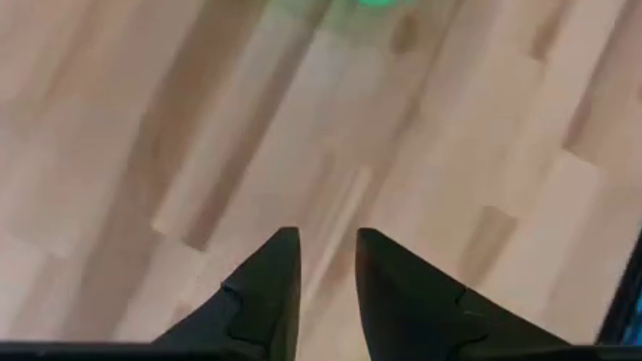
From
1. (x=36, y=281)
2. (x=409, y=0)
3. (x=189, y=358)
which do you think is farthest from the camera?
(x=409, y=0)

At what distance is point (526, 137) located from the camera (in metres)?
0.40

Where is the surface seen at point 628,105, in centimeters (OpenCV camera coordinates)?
(26.1, -6.4, 41.1)

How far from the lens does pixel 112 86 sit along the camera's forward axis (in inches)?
13.37

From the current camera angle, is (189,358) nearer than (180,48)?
Yes

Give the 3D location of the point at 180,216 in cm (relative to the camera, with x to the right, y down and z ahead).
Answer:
(-10.6, 2.7, 34.7)

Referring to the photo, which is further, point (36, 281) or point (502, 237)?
point (502, 237)

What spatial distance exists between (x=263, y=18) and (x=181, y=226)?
172 mm

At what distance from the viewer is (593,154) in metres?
0.41

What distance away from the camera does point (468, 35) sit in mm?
388

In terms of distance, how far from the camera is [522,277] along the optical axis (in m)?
0.39

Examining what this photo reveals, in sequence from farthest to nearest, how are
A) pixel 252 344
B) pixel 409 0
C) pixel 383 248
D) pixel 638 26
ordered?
pixel 638 26, pixel 409 0, pixel 383 248, pixel 252 344

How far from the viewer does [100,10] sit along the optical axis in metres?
0.34

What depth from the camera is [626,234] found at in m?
0.41

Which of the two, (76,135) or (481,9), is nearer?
(76,135)

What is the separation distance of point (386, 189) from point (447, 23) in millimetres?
144

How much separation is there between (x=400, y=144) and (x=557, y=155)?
13.5 centimetres

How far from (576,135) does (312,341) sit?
275 mm

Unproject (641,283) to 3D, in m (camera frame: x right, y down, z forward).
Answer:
(0.267, 0.086, 0.407)

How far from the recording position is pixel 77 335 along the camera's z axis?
0.33m

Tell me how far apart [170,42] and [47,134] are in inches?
4.45

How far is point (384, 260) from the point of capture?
89mm

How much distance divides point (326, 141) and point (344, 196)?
45mm
